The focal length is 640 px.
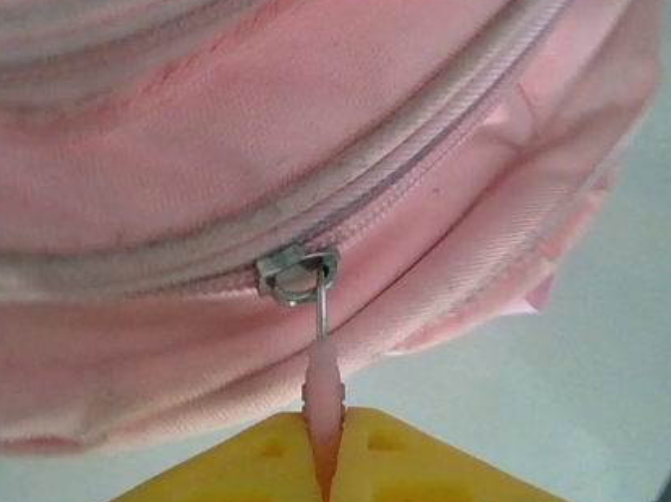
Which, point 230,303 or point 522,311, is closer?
point 230,303

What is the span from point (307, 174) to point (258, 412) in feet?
0.235

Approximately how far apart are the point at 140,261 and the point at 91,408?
41 millimetres

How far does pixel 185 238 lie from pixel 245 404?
53 mm

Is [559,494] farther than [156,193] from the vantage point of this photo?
Yes

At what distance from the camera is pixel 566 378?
280 millimetres

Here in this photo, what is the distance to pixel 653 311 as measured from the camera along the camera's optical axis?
1.016 feet

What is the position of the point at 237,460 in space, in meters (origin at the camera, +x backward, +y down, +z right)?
(-0.078, 0.025, -0.012)

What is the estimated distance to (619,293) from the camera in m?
0.297

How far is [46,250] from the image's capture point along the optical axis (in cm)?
15.8

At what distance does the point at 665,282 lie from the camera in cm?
31.4

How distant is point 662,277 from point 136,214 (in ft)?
0.847

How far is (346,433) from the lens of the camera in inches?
3.34

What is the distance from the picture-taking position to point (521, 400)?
10.50 inches

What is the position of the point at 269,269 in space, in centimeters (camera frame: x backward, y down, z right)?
(-17.5, 0.5, -1.8)

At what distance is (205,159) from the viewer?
0.171 m

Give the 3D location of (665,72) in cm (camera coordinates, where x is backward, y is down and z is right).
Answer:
(-31.5, -9.0, 16.5)

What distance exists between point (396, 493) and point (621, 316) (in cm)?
25.7

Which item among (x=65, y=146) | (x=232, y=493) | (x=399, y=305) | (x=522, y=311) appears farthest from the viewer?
(x=522, y=311)

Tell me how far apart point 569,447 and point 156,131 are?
8.65 inches

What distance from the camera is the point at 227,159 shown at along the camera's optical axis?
17.1 centimetres

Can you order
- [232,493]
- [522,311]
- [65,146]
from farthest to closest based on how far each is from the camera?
[522,311] > [65,146] > [232,493]

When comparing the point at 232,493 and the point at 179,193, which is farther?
the point at 179,193
